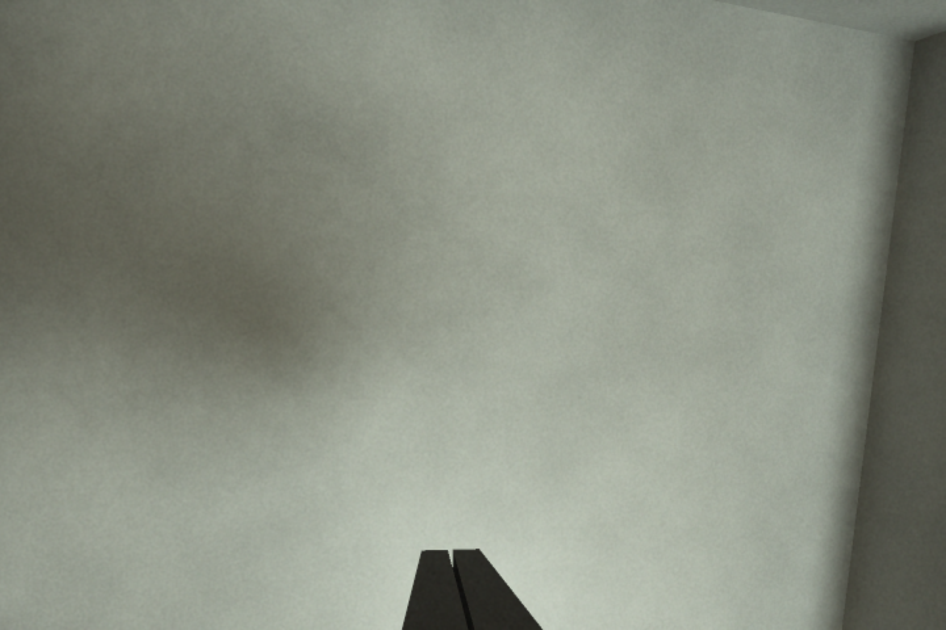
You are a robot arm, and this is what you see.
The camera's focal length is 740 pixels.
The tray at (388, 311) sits 7 inches from the camera.
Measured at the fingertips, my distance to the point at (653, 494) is 3 inches.
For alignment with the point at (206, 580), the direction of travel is left.
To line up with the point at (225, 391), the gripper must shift left.
